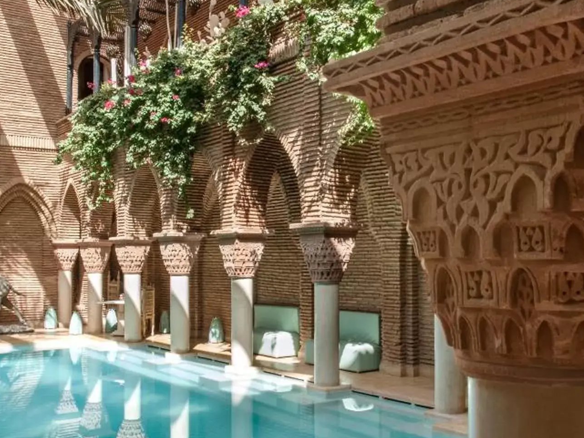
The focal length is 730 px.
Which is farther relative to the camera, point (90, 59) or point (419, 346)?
point (90, 59)

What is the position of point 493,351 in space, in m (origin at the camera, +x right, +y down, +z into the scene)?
(0.55, 0.36, 1.98)

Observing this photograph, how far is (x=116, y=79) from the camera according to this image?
707 inches

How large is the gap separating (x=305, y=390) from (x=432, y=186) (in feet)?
29.0

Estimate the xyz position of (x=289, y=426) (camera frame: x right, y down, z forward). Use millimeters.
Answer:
(-25, 2550, 8870)

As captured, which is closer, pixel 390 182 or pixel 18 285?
pixel 390 182

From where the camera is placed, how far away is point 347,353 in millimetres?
12048

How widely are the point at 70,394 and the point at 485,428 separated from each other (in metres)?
10.1

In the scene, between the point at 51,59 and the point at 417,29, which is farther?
the point at 51,59

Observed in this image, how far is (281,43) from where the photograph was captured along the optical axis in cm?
1026

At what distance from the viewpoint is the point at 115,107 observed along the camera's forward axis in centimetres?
1381

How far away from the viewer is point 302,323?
1370cm

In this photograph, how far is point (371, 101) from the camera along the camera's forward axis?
2.26 m

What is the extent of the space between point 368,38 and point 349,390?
4.96 m

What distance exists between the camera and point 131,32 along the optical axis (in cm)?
1574

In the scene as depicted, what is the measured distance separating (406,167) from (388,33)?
0.42 m

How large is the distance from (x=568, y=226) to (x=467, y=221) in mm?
262

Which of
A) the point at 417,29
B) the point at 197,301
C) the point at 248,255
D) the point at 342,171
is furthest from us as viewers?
the point at 197,301

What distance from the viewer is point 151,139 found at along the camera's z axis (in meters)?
12.7

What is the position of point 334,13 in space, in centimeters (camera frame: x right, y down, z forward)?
(49, -233, 846)

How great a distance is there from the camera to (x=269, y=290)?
15377mm

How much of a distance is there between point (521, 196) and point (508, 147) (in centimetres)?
13

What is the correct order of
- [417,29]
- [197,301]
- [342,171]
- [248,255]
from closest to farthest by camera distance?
[417,29] < [342,171] < [248,255] < [197,301]
